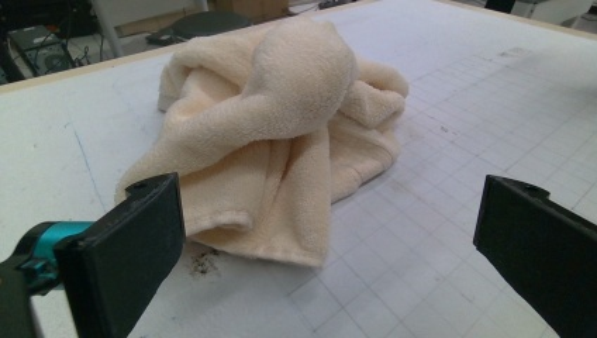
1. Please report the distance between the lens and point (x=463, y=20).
525mm or so.
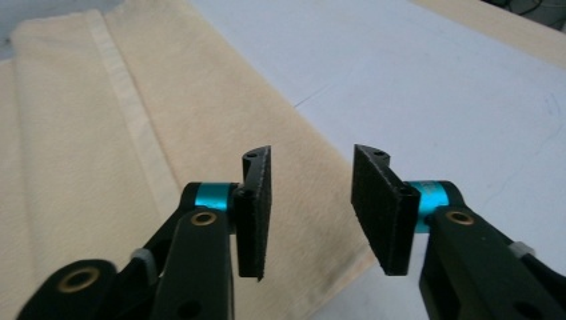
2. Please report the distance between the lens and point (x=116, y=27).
308mm or so.
